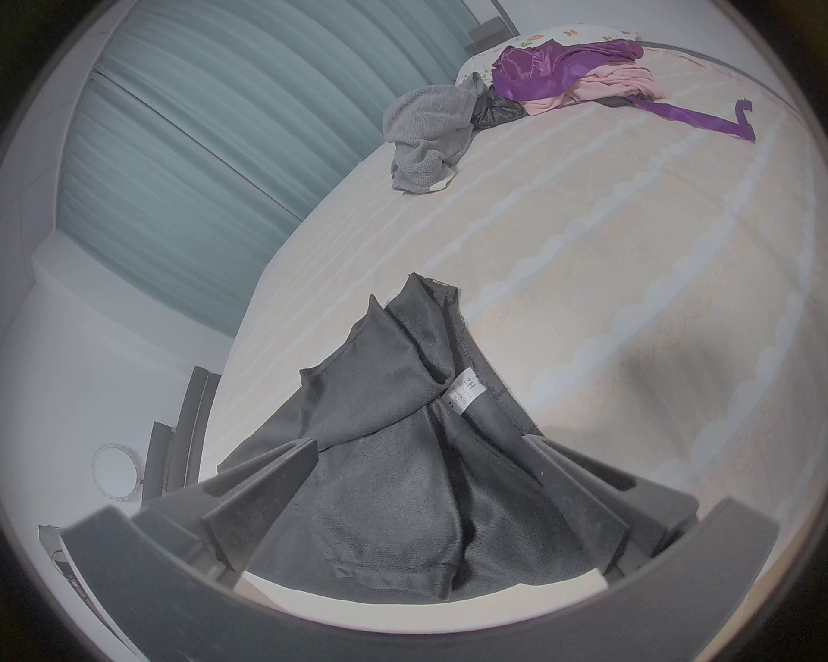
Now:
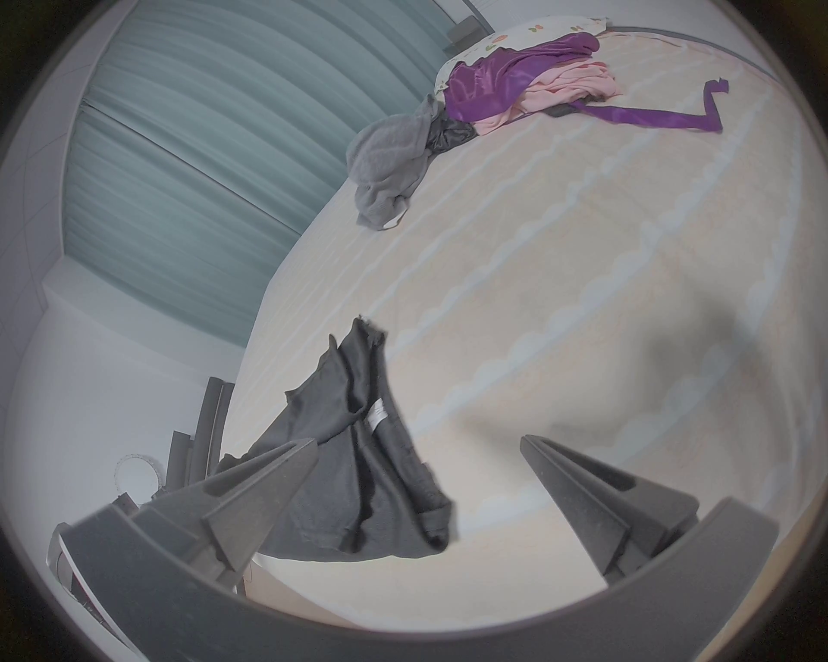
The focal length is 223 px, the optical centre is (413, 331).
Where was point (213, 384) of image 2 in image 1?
[197, 374]
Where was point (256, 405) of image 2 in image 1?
[250, 394]
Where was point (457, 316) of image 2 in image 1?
[567, 264]
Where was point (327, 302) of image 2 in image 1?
[352, 270]
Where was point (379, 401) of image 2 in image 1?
[469, 371]
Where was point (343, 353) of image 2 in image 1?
[395, 316]
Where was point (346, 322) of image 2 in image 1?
[389, 284]
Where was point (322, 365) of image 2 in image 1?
[357, 335]
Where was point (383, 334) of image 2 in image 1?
[456, 290]
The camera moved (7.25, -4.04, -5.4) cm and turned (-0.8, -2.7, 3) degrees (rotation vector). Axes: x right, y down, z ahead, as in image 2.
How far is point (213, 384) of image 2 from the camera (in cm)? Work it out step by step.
Match in image 1: (197, 374)
Lens distortion: too large to triangulate
Estimated depth ≈ 175.8 cm
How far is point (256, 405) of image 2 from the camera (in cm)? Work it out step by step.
Match in image 1: (250, 394)
Lens distortion: too large to triangulate
Estimated depth ≈ 48.5 cm
